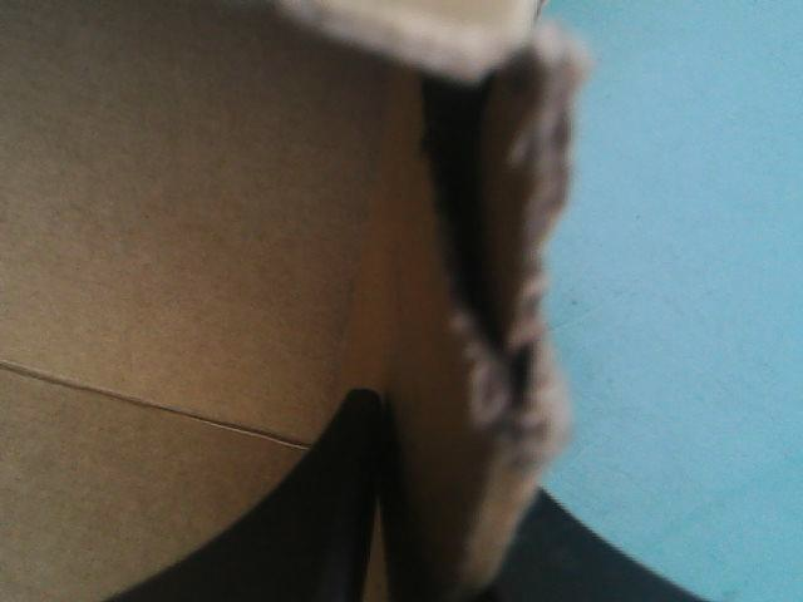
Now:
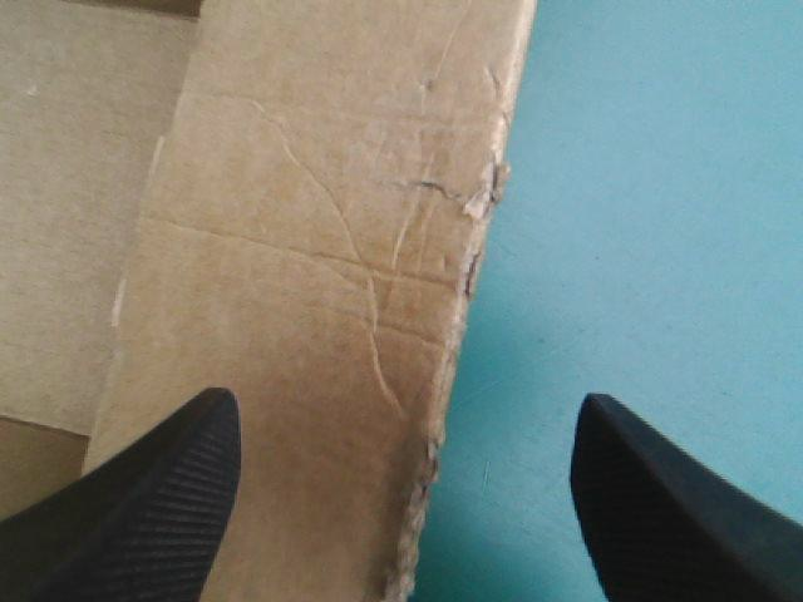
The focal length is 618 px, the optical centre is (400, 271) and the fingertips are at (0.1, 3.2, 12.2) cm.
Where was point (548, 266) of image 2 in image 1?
[586, 224]
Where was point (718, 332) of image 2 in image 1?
[759, 300]
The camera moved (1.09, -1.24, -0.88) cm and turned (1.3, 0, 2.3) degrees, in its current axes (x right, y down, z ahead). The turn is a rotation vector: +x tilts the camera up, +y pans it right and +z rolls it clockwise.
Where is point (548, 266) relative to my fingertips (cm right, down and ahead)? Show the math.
In image 1: (586, 224)
Lens distortion: small
Corrected for the turn = (586, 224) rotated by (-1.3, 0, -2.3) degrees = (584, 231)
Shift in x = 584 - 548 = 36 px
Pixels from centre = 584 - 400 = 184 px
Depth = (focal length * move right - pixels from centre * move ahead) / shift = (618 * 1.09 - 184 * (-0.88)) / 36 = (673.62 - (-161.92)) / 36 = 835.54 / 36 = 23.2 cm
Right of the camera = (x - centre x) * depth / focal length = (548 - 400) * 23.2 / 618 = 5.6 cm
Down from the camera = (y - centre y) * depth / focal length = (266 - 271) * 23.2 / 618 = -0.2 cm
From the fingertips = (right, down, depth) - fingertips = (5.6, -0.2, 23.2) - (0.1, 3.2, 12.2) = (5.5, -3.4, 11.0) cm
Between the fingers? no
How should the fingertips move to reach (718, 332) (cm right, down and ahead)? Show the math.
In image 1: (759, 300)
Lens distortion: small
Corrected for the turn = (759, 300) rotated by (-1.3, 0, -2.3) degrees = (761, 300)
Shift in x = 761 - 718 = 43 px
Pixels from centre = 761 - 400 = 361 px
Depth = (focal length * move right - pixels from centre * move ahead) / shift = (618 * 1.09 - 361 * (-0.88)) / 43 = (673.62 - (-317.68)) / 43 = 991.3 / 43 = 23.1 cm
Right of the camera = (x - centre x) * depth / focal length = (718 - 400) * 23.1 / 618 = 11.9 cm
Down from the camera = (y - centre y) * depth / focal length = (332 - 271) * 23.1 / 618 = 2.3 cm
From the fingertips = (right, down, depth) - fingertips = (11.9, 2.3, 23.1) - (0.1, 3.2, 12.2) = (11.8, -0.9, 10.9) cm
Between the fingers? no
